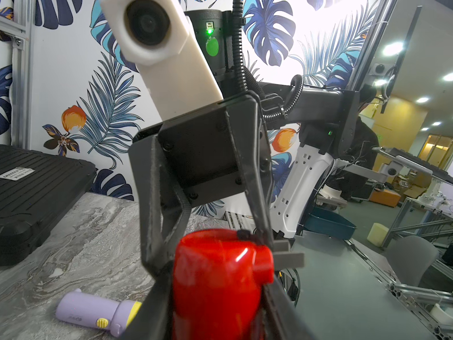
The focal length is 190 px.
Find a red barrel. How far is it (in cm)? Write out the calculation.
Location: (216, 269)
Endpoints: (172, 286), (261, 289)
Size in pixels = √((261 - 172)² + (289 - 286)²) = 89 px
Actual size ≈ 3.4 cm
Distance from the camera = focal length · actual size / size in pixels = 190 · 3.4 / 89 = 7.3 cm
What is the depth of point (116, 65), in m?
0.584
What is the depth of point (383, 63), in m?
0.590
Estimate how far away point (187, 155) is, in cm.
14.6
